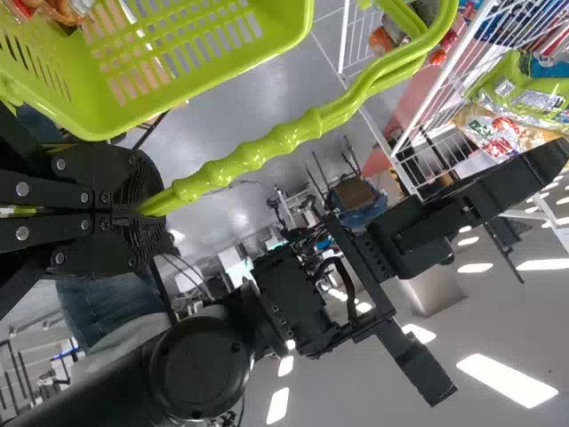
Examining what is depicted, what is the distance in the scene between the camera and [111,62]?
0.323m

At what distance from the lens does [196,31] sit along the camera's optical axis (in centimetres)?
32.4

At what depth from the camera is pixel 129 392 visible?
0.809 ft

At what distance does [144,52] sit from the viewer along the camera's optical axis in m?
0.326

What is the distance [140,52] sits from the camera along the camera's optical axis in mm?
326

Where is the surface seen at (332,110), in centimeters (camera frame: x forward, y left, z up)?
(18.3, -2.6, 5.2)

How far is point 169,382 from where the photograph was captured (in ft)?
0.794

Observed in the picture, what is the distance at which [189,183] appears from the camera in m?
0.185

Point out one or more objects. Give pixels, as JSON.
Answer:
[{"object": "green basket", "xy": [178, 93]}]

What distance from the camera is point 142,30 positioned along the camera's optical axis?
0.324 m
